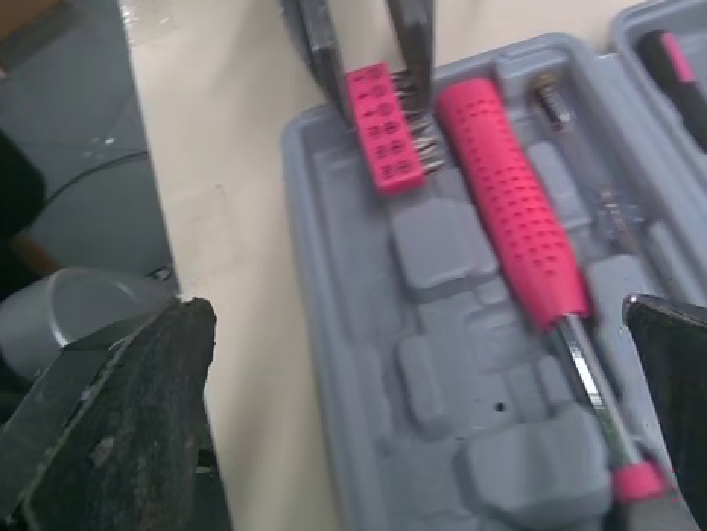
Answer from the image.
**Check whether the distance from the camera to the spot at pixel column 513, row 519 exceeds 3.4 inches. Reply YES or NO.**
YES

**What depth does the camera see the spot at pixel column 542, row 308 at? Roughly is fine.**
approx. 7 inches

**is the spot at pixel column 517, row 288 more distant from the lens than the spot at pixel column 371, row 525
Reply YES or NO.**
YES

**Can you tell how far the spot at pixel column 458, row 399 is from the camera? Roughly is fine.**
approx. 7 inches

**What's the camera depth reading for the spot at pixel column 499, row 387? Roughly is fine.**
approx. 7 inches

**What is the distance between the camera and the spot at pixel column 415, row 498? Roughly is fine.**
approx. 6 inches

